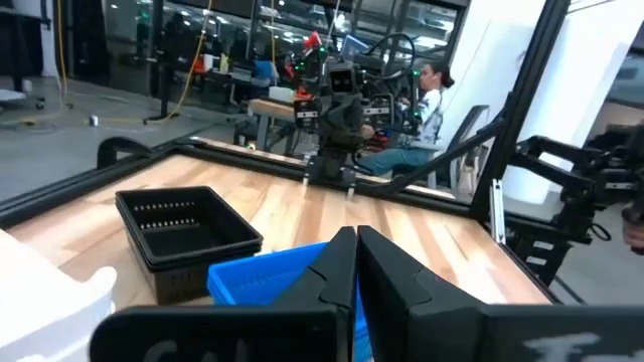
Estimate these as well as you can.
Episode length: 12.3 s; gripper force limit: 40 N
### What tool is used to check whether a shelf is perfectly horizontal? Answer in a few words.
A spirit level

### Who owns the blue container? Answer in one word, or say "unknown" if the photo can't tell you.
Unknown

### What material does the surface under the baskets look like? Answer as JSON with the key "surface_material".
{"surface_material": "wood"}

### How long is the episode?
12.3 s

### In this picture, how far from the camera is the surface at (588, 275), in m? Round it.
2.8

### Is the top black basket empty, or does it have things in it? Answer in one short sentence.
The top black basket looks empty.

